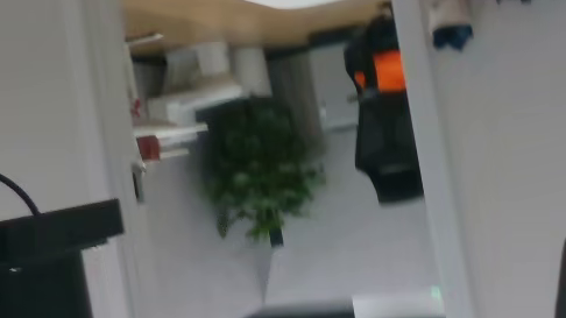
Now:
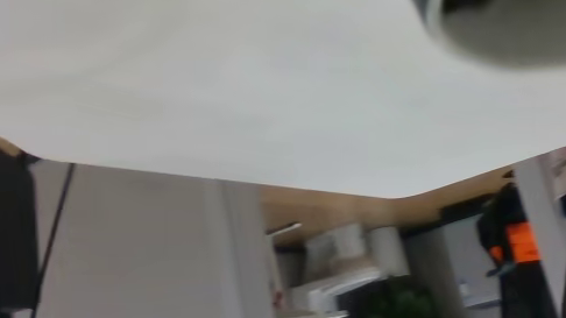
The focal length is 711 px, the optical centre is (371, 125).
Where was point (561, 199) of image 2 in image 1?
[434, 32]
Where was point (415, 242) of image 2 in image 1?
[279, 65]
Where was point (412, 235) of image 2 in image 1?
[277, 58]
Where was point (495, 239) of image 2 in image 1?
[361, 66]
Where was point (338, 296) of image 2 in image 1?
[198, 111]
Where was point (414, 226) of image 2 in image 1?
[280, 49]
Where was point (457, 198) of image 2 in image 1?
[326, 24]
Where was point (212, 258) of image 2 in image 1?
[65, 58]
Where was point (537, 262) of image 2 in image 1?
[401, 91]
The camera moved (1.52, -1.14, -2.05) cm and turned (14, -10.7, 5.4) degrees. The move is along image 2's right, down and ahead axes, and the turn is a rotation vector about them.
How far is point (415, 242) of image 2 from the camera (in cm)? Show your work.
In image 1: (279, 65)
Lens distortion: small
Corrected for the turn = (279, 65) rotated by (-14, 10.7, -5.4) degrees = (416, 243)
Shift in x = 416 - 415 = 1 px, too small to triangulate
Estimated depth: about 542.1 cm
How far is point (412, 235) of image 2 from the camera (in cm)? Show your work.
In image 1: (277, 58)
Lens distortion: small
Corrected for the turn = (277, 58) rotated by (-14, 10.7, -5.4) degrees = (413, 236)
Shift in x = 413 - 412 = 1 px, too small to triangulate
Estimated depth: about 541.4 cm
